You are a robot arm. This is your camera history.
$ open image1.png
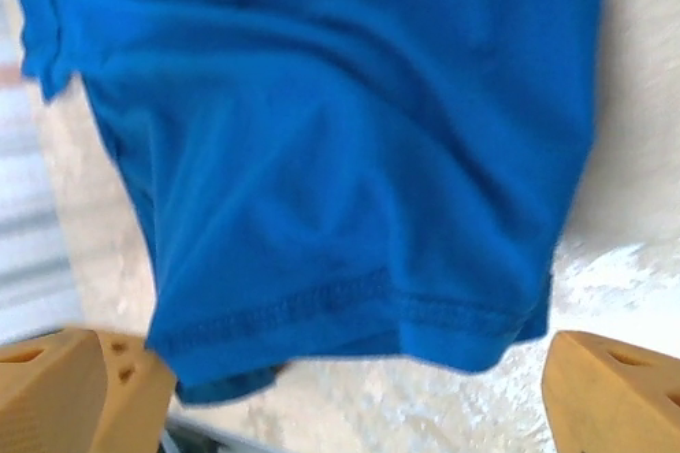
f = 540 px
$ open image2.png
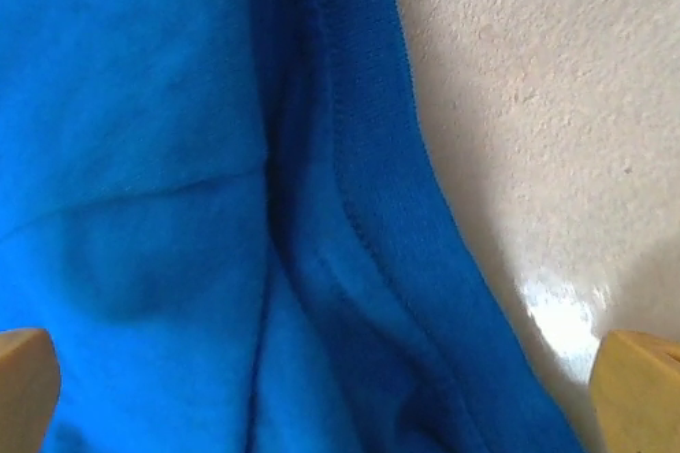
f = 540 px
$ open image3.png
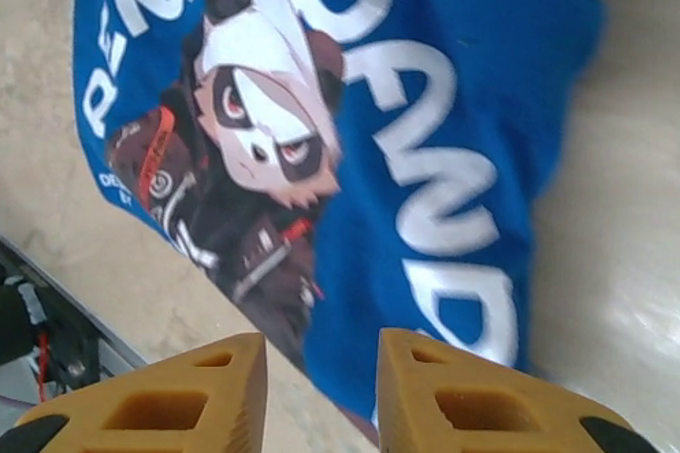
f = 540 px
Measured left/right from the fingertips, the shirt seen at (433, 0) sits 26 mm right.
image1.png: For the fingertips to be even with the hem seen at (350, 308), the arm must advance 65 mm.
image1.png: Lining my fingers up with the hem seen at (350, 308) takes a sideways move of 9 mm right.
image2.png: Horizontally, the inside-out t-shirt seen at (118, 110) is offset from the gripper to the left.
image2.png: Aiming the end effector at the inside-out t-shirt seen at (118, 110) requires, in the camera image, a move up.
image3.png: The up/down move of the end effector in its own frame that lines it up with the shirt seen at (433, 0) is 48 mm up.
